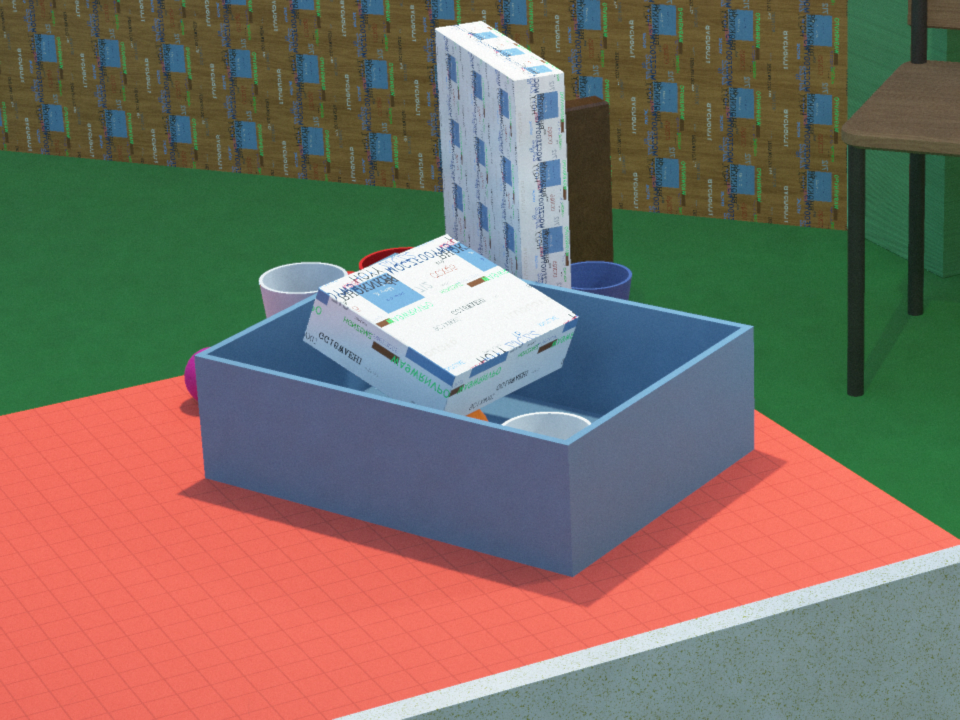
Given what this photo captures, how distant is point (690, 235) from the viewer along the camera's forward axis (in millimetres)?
5510

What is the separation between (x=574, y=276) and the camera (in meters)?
2.87

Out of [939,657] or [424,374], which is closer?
[939,657]

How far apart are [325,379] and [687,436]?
393 mm

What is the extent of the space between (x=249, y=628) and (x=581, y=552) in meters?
0.28

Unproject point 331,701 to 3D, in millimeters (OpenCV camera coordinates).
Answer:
(-114, 263, 2216)

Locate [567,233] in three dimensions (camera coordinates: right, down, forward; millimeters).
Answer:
(83, -120, 2726)

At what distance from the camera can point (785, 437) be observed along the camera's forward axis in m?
2.64

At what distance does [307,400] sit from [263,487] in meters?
0.11

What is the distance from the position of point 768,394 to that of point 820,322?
0.34 metres

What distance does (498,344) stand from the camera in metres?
2.54

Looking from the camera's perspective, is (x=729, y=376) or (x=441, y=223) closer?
(x=729, y=376)

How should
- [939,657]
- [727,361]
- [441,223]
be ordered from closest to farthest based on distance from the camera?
[939,657]
[727,361]
[441,223]

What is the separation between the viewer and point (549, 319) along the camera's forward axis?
2.60 metres

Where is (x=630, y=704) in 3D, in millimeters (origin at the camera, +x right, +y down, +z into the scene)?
(88, 202, 1689)

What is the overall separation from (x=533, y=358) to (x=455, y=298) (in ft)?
0.29

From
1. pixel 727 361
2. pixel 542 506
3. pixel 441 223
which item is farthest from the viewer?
pixel 441 223

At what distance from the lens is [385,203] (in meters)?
5.76

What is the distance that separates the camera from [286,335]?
266.2 centimetres

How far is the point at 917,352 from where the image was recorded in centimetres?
491.7

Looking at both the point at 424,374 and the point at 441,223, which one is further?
the point at 441,223

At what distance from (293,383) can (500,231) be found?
34.0 centimetres

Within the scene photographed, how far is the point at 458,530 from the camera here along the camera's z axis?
2453mm
